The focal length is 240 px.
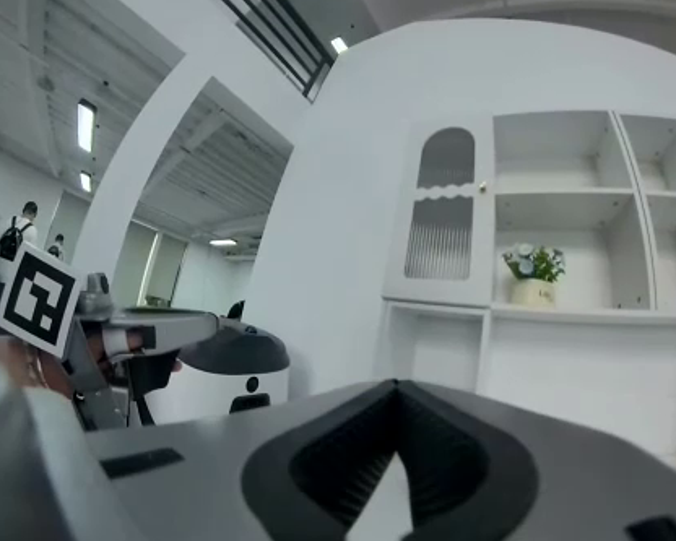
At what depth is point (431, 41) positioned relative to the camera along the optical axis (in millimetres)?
1305

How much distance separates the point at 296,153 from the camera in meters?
1.732

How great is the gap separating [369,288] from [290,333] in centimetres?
50.2

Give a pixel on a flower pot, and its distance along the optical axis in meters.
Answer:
(535,270), 0.464 meters

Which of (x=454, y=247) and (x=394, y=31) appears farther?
(x=394, y=31)

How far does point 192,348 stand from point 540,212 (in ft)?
3.619

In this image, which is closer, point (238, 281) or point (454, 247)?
point (454, 247)

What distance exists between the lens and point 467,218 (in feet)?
1.886

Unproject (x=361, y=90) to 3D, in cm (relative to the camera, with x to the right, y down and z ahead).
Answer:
(11.1, -131.4, 153.9)

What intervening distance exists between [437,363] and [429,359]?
0.103ft

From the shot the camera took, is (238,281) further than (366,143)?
Yes

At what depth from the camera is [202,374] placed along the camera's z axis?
2.191ft

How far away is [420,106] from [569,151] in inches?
33.15

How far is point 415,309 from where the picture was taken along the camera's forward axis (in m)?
0.639

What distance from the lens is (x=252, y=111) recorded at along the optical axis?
1533 millimetres

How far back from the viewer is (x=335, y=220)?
124.9 centimetres

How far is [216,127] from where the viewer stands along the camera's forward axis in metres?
1.810

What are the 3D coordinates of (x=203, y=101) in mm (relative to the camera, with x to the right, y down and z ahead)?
(-1122, -1283, 1661)
